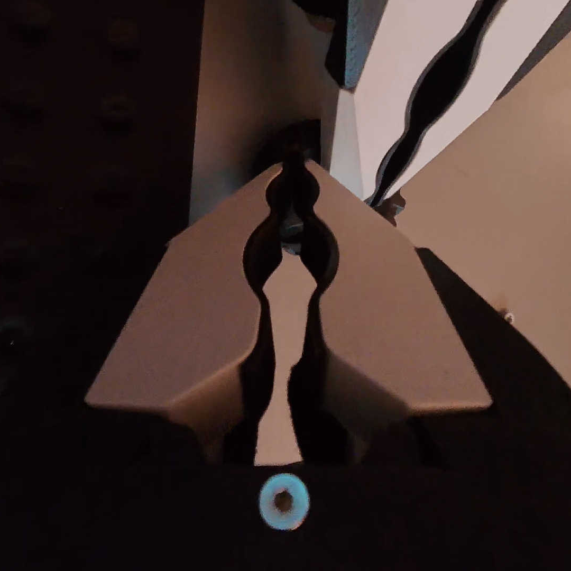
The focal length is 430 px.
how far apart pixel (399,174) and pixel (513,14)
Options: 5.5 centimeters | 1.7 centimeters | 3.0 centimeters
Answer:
5.5 centimeters
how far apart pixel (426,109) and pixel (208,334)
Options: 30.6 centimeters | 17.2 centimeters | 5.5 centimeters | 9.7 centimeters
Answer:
9.7 centimeters
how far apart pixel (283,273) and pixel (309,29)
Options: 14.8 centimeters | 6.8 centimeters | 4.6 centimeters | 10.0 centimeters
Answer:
10.0 centimeters
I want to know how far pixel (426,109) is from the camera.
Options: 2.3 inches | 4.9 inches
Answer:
4.9 inches
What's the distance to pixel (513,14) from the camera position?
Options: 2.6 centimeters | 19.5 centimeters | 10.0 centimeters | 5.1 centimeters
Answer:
10.0 centimeters
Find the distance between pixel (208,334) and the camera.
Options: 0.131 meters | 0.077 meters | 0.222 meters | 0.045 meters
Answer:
0.077 meters
